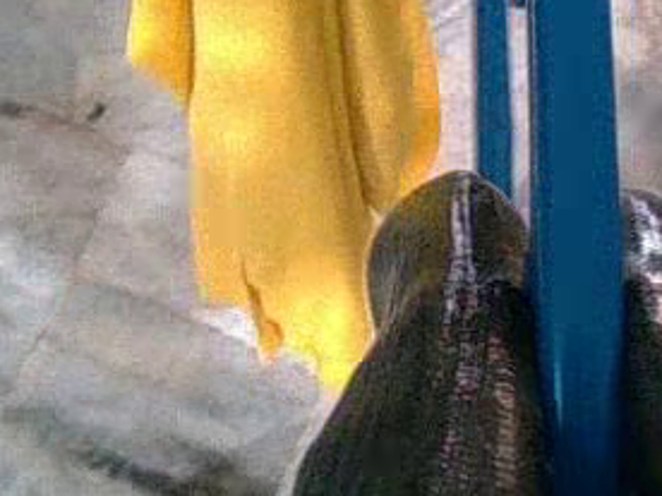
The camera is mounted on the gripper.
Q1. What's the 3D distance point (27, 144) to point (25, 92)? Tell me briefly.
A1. Somewhere around 7.0 centimetres.

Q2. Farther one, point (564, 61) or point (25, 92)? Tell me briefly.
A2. Point (25, 92).

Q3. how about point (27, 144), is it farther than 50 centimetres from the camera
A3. Yes.

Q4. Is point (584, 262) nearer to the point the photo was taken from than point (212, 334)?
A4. Yes.

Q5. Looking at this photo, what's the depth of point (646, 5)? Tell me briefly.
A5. Its depth is about 112.5 centimetres.

